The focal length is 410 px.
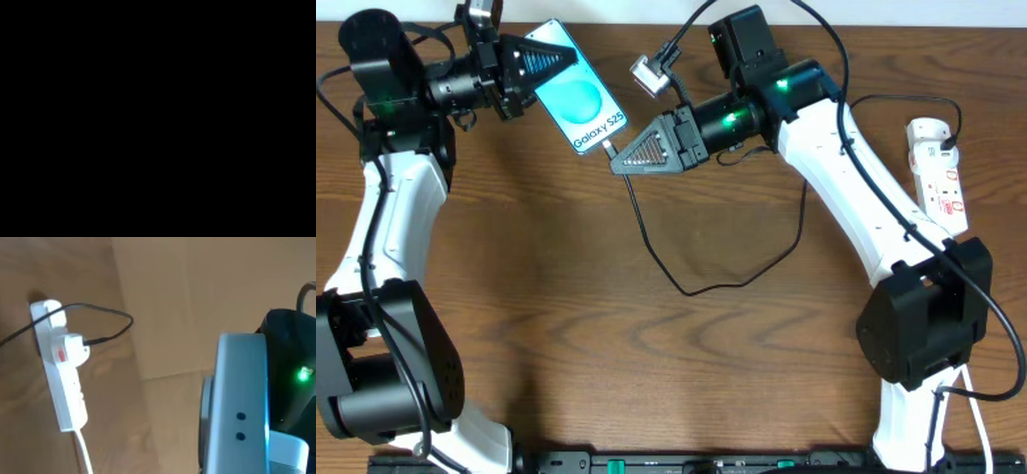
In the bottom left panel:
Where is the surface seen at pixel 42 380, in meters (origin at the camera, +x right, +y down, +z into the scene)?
(-0.169, 0.039, 0.651)

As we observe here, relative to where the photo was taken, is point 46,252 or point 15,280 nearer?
point 15,280

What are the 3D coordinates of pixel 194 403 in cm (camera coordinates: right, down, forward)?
(9.9, 12.6, 107.4)

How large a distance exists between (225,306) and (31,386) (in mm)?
544

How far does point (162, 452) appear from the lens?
3.662 feet

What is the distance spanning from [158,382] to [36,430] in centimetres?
50.8

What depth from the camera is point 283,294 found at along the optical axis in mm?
962

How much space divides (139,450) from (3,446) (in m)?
0.48

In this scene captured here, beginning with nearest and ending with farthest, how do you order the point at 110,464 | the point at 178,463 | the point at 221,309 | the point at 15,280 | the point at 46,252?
1. the point at 15,280
2. the point at 46,252
3. the point at 110,464
4. the point at 221,309
5. the point at 178,463

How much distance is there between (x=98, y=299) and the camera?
92.4cm

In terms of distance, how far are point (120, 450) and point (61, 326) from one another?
0.33 m

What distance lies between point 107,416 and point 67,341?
0.872 ft

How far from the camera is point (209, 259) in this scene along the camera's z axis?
3.299ft

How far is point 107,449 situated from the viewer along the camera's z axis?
32.59 inches

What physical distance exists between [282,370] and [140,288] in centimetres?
86.0

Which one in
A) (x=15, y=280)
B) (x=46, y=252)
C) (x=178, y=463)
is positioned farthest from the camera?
(x=178, y=463)

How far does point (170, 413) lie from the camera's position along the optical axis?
109.4 cm

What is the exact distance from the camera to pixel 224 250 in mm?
993

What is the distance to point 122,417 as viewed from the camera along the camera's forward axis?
92.9 cm

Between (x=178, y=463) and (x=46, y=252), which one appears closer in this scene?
(x=46, y=252)

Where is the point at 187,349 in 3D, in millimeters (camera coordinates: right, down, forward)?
(77, -16, 1054)

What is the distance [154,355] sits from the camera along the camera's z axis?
108.2 cm
